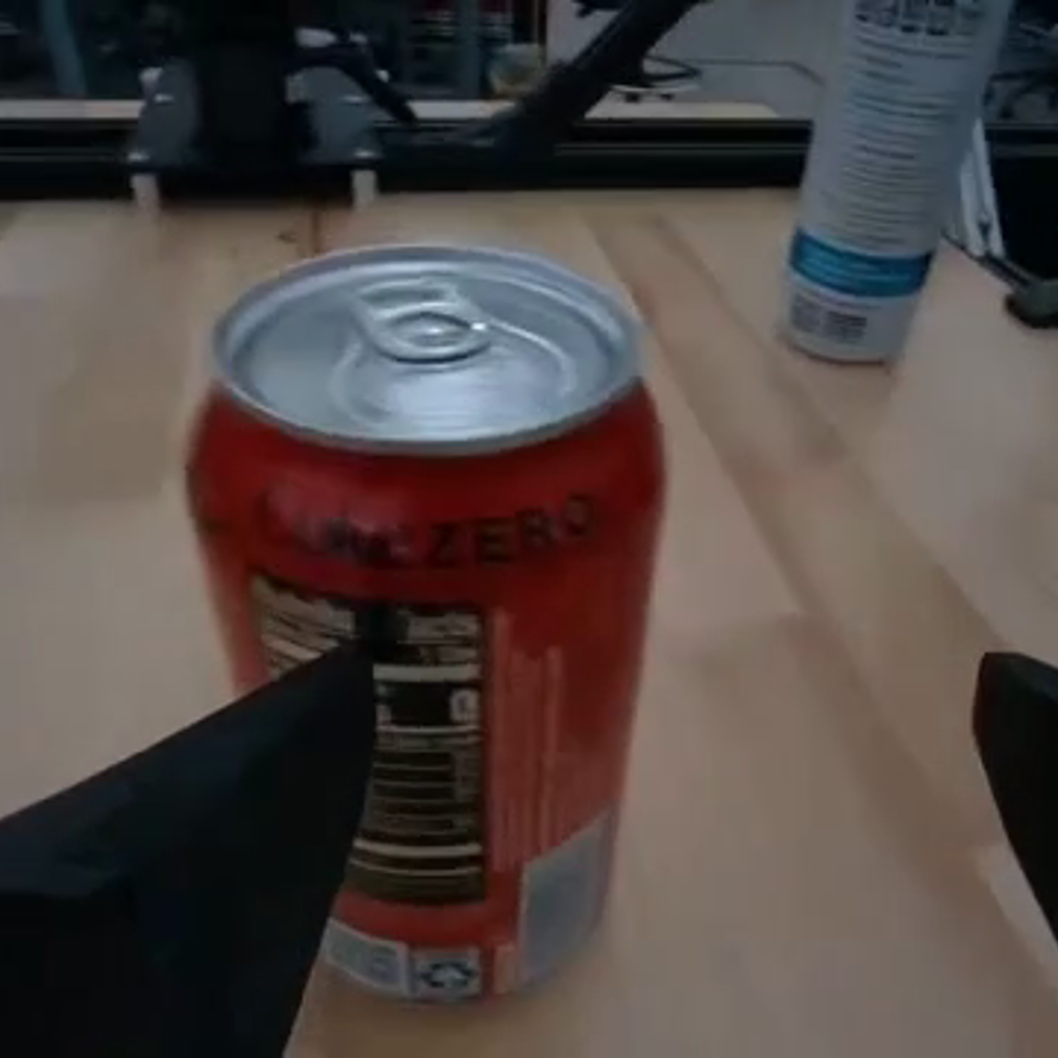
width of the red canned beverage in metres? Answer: 0.055 meters
